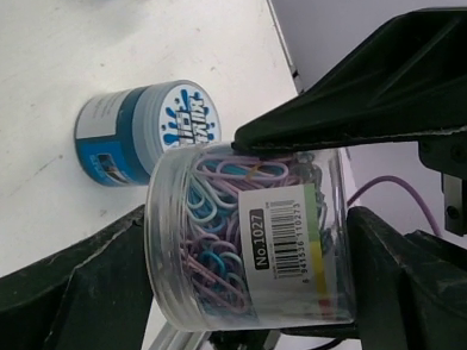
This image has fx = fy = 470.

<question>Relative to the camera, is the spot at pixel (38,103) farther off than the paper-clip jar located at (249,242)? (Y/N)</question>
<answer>Y</answer>
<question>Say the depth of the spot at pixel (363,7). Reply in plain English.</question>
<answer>The camera is separated from the spot at pixel (363,7) by 563 millimetres.</answer>
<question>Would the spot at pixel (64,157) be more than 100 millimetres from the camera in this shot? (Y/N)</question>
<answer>Y</answer>
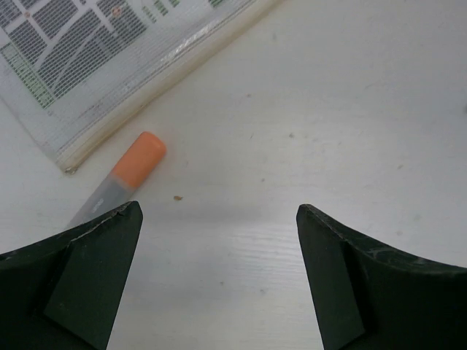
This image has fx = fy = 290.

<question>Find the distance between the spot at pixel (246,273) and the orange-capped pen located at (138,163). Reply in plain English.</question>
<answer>The spot at pixel (246,273) and the orange-capped pen located at (138,163) sit about 125 millimetres from each other.</answer>
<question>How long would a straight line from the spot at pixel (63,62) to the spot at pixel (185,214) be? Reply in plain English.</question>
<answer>Going straight from the spot at pixel (63,62) to the spot at pixel (185,214) covers 157 millimetres.</answer>
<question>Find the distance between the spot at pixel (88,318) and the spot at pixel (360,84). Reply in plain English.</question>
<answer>The spot at pixel (360,84) lies at a distance from the spot at pixel (88,318) of about 242 millimetres.</answer>
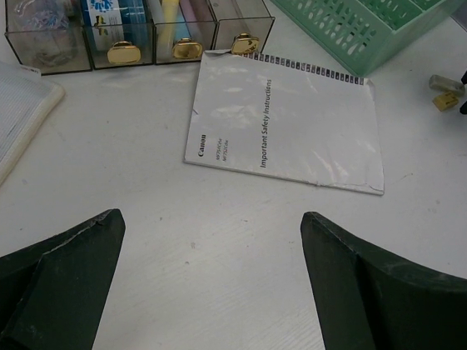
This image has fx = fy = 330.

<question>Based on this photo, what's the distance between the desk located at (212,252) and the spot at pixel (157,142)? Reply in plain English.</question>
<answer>The 3D distance between the desk located at (212,252) and the spot at pixel (157,142) comes to 147 millimetres.</answer>
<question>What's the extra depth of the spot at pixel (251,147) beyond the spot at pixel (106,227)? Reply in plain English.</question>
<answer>The additional distance from the camera to the spot at pixel (251,147), beyond the spot at pixel (106,227), is 280 millimetres.</answer>
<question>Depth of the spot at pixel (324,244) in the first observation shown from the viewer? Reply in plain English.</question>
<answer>The range from the camera to the spot at pixel (324,244) in the first observation shown is 119 millimetres.</answer>
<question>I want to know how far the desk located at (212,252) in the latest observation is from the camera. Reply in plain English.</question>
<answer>The desk located at (212,252) in the latest observation appears at a camera distance of 347 millimetres.</answer>
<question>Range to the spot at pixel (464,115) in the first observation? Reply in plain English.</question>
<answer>By my estimate, the spot at pixel (464,115) in the first observation is 111 millimetres from the camera.</answer>
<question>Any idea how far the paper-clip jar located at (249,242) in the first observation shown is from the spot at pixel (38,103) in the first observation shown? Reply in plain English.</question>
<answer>The distance of the paper-clip jar located at (249,242) in the first observation shown from the spot at pixel (38,103) in the first observation shown is about 210 millimetres.</answer>
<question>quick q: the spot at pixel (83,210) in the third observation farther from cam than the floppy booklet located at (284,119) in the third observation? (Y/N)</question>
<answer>N</answer>
